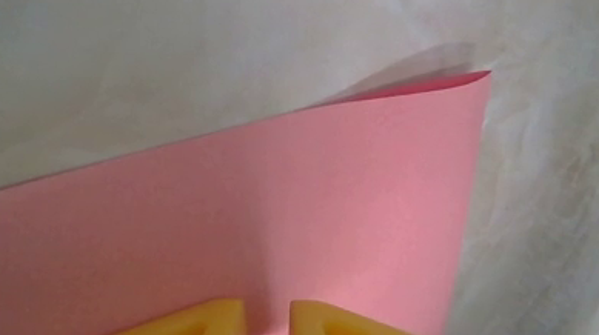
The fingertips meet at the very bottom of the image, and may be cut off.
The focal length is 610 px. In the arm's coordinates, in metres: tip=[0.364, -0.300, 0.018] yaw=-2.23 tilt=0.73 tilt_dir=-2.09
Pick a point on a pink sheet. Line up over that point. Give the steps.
Pink sheet: at (336, 202)
Going straight down, the gripper lands at: (257, 321)
Gap right in the picture ≈ 0.017 m
Gap up in the picture ≈ 0.016 m
Picture right, in the arm's axes = (cos(yaw), sin(yaw)) = (cos(-2.23), sin(-2.23)) = (-0.612, -0.790)
Picture up, in the arm's axes = (-sin(yaw), cos(yaw)) = (0.790, -0.612)
Move = gap right × picture right + gap up × picture up = 0.017 × (-0.612, -0.790) + 0.016 × (0.790, -0.612) = (0.002, -0.023) m
New position = tip + move = (0.364, -0.300) + (0.002, -0.023) = (0.366, -0.323) m
Distance to move = √(0.002² + (-0.023)²) = 0.023 m
Lined up already (within 0.02 m)? 0.023 ≥ 0.02, so no
